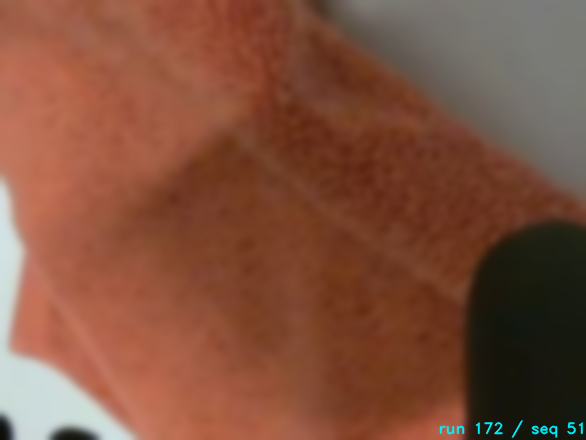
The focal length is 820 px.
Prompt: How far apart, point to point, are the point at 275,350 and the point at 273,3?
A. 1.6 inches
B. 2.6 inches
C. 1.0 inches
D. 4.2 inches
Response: D

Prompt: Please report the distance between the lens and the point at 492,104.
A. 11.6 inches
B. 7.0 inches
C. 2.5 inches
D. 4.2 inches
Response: B

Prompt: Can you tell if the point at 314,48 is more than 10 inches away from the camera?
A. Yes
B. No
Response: B

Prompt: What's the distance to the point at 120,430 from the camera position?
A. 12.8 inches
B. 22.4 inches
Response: A

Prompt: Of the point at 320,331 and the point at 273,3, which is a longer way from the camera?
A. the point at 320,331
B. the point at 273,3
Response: A

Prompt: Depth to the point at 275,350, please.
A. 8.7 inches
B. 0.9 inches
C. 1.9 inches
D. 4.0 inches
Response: A

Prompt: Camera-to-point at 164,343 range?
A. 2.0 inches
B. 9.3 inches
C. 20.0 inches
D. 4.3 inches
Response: B

